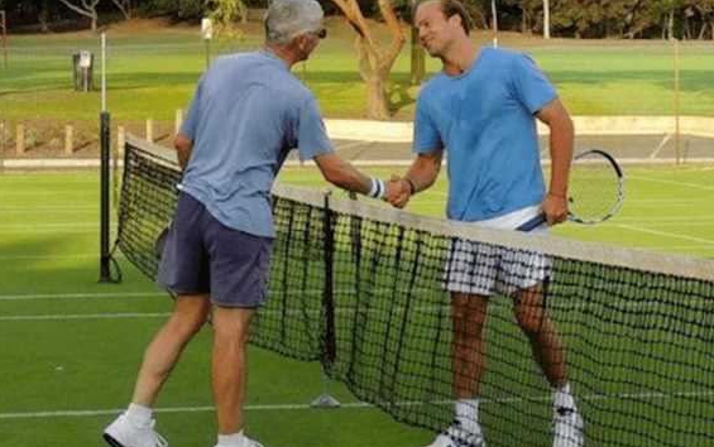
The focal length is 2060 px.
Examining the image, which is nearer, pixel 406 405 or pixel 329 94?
pixel 406 405

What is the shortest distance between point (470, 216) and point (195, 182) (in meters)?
1.45

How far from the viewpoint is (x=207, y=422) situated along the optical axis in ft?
35.4

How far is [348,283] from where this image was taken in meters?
17.4

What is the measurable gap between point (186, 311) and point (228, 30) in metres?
37.6

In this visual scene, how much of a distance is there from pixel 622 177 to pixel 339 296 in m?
4.96

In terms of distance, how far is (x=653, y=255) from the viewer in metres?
8.62

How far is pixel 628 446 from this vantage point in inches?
384

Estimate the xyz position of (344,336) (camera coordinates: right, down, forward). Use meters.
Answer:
(-0.09, 0.78, 14.13)

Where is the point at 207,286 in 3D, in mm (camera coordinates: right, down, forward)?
(-666, 279, 9189)

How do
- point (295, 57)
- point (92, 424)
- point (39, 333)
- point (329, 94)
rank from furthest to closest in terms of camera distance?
1. point (329, 94)
2. point (39, 333)
3. point (92, 424)
4. point (295, 57)

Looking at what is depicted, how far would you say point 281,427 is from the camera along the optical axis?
1068 cm

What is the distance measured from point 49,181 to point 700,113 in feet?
77.2

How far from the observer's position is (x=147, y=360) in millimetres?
9299

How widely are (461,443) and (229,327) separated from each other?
4.56ft

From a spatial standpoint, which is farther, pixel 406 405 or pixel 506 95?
pixel 406 405

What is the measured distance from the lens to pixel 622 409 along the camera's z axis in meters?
11.1

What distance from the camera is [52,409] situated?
11.3 m

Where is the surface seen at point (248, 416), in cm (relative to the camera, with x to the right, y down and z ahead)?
(-58, 103, 1106)

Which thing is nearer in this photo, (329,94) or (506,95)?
(506,95)

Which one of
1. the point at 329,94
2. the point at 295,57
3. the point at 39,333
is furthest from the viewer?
the point at 329,94

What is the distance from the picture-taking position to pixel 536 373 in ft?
39.7

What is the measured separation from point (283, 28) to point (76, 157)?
3413 cm
